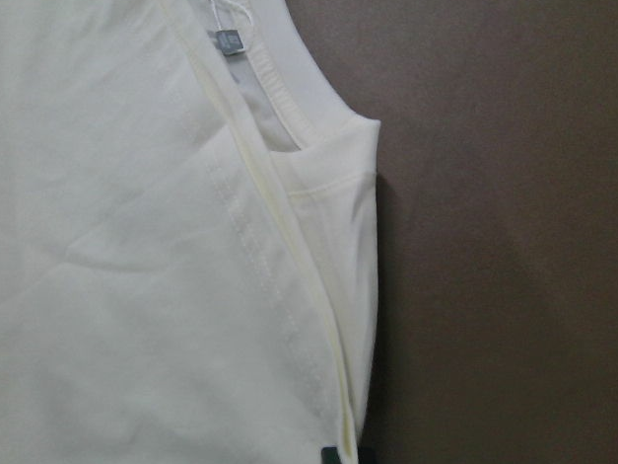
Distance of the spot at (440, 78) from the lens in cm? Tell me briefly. The camera is 20.7 cm from the spot at (440, 78).
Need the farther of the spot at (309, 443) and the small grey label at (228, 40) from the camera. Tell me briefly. The small grey label at (228, 40) is more distant.
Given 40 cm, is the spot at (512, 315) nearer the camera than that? Yes
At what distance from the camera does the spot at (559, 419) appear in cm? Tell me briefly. Approximately 18.2 cm.
